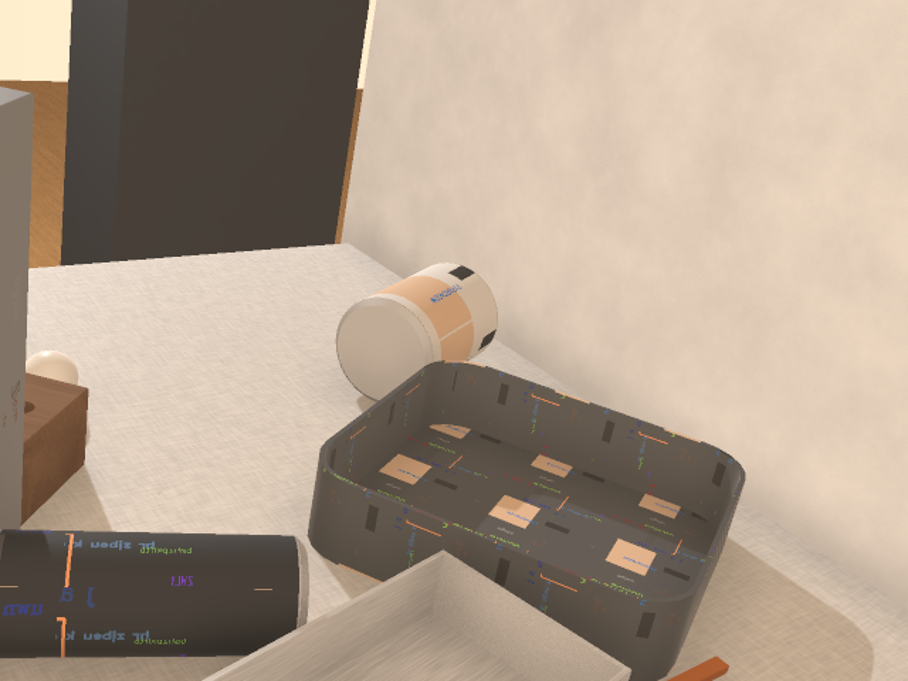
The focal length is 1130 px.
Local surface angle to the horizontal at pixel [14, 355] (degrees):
90
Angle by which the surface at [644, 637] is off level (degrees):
90
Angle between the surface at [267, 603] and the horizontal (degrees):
60
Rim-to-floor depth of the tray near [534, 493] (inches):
1.8
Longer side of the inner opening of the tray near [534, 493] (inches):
7.9
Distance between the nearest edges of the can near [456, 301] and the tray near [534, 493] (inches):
0.3
